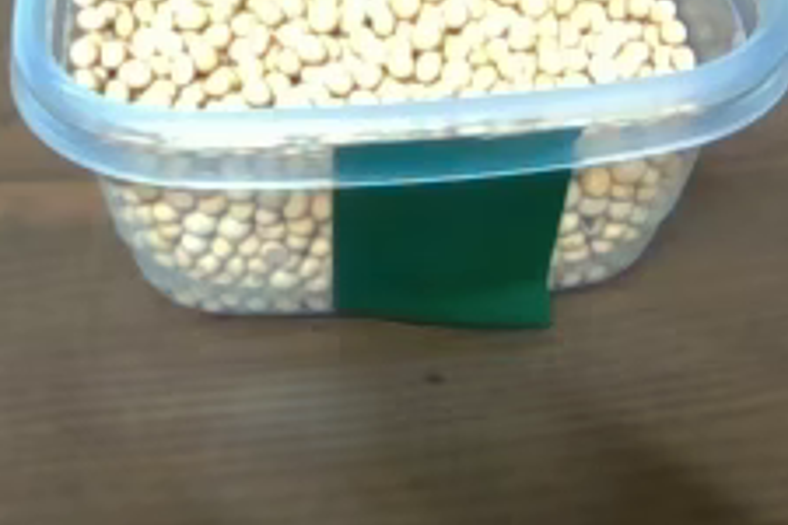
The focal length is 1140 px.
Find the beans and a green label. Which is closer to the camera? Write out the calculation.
Beans: at (372, 1), depth: about 26.7 cm
Green label: at (450, 246), depth: about 23.6 cm
Comparison: 23.6 < 26.7
Answer: green label
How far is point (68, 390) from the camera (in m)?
0.255
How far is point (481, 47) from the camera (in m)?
0.258
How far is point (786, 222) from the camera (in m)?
0.280
